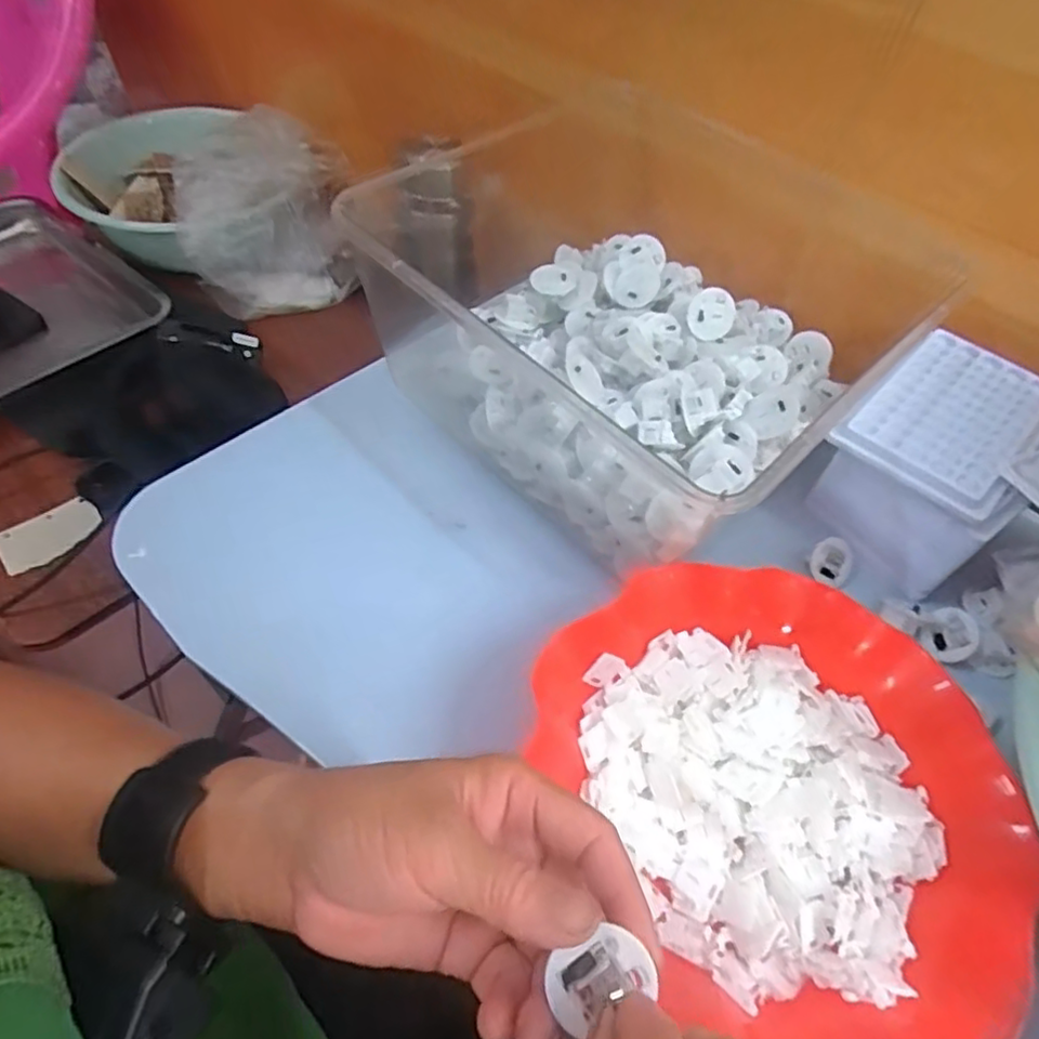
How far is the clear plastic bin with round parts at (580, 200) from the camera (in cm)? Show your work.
Edge pixels: (417, 162), (760, 502)
Physical size ≈ 32.7 cm
Size in the image = √((760 - 417)² + (502 - 162)²) = 483 px
Focal length ≈ 680 px
Depth = focal length · physical size / size in the image = 680 · 32.7 / 483 = 46.0 cm
